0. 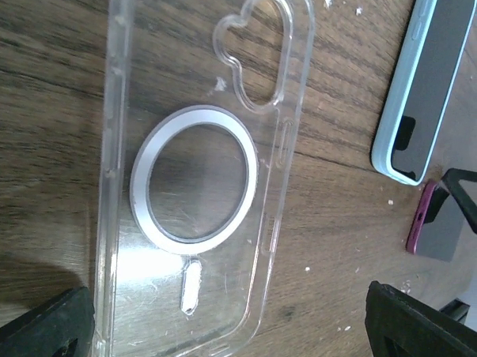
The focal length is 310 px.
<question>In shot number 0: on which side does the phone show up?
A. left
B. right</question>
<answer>B</answer>
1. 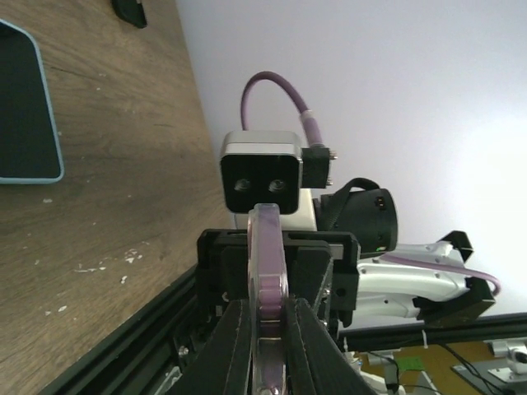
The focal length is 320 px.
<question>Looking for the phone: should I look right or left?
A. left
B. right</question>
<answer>A</answer>
